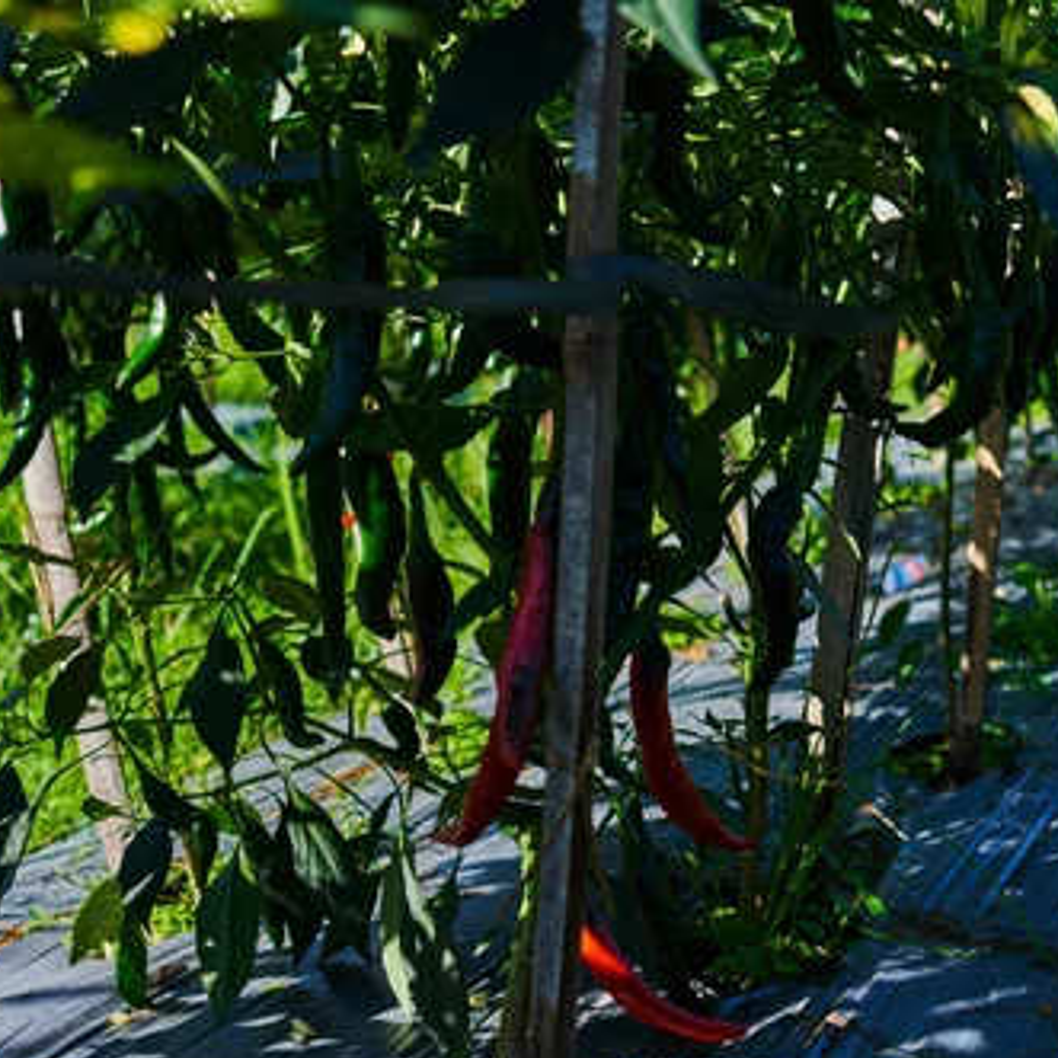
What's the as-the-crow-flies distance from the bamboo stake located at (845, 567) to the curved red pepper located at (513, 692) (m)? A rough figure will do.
0.5 m.
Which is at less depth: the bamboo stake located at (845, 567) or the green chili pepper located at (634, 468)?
The green chili pepper.
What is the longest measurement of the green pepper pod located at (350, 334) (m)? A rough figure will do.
0.1 m.
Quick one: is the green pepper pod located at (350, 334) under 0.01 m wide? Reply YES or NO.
NO.
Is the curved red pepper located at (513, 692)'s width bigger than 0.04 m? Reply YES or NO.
NO.
